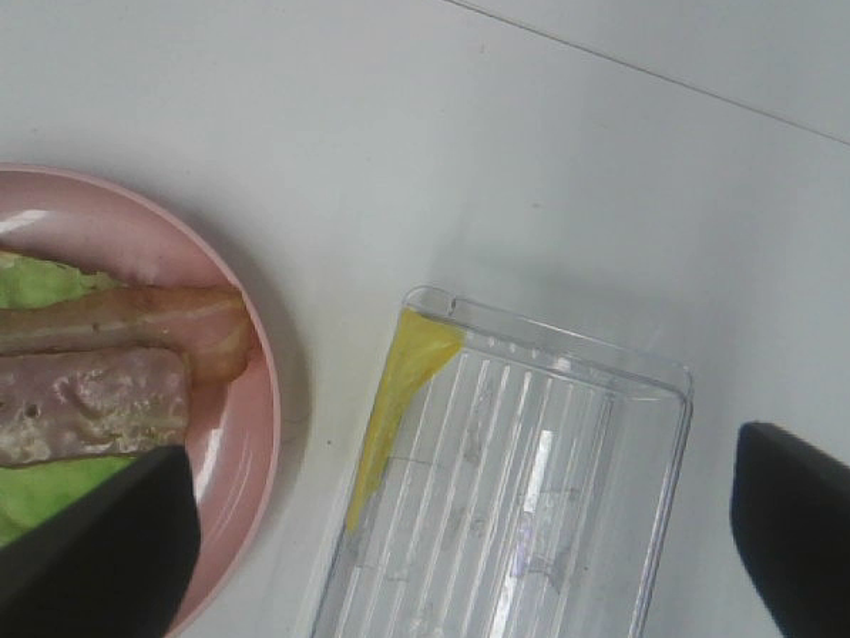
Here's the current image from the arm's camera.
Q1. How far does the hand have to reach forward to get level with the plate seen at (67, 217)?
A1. Estimated 7.9 in.

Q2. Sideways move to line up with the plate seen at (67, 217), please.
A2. Looks like 6.3 in to the left.

